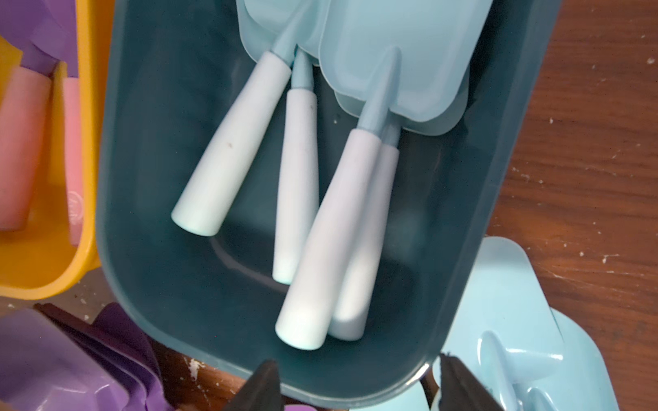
Q: distance from camera to the spot at (256,150)?
[A] 17.0 cm
[B] 29.2 cm
[C] 5.8 cm
[D] 9.9 cm
A: [A] 17.0 cm
Q: distance from camera to the dark teal bin at pixel (167,143)?
[A] 16.1 cm
[B] 25.8 cm
A: [A] 16.1 cm
Q: distance from camera to the spot at (516,308)?
[A] 15.9 cm
[B] 6.8 cm
[C] 10.4 cm
A: [A] 15.9 cm
Q: distance from camera to the spot at (382,304)?
[A] 11.3 cm
[B] 17.0 cm
A: [B] 17.0 cm
Q: distance from camera to the spot at (654,10)?
[A] 14.7 cm
[B] 25.6 cm
[C] 8.5 cm
[D] 44.5 cm
A: [A] 14.7 cm
Q: distance from camera to the spot at (590,17)?
[A] 4.6 cm
[B] 8.4 cm
[C] 2.5 cm
[D] 15.3 cm
A: [D] 15.3 cm
